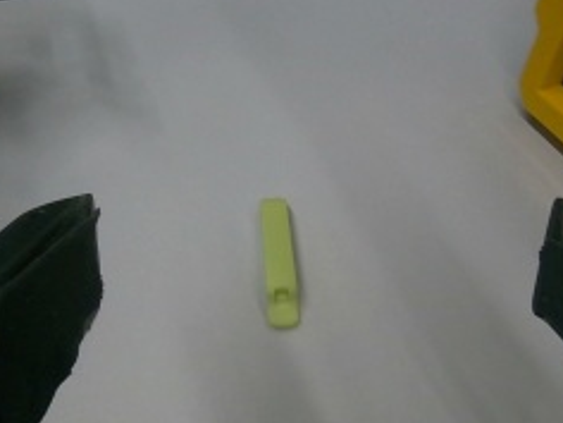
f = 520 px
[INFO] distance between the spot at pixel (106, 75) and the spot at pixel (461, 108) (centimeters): 22.4
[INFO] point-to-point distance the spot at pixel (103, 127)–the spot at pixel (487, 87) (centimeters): 23.4
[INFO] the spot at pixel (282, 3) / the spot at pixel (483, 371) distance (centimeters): 29.5
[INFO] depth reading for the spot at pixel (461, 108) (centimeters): 30.8
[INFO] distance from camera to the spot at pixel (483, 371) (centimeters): 20.7
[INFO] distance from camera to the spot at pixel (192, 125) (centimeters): 30.1
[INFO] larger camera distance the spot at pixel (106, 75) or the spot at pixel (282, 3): spot at pixel (282, 3)
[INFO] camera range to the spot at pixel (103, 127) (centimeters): 29.9
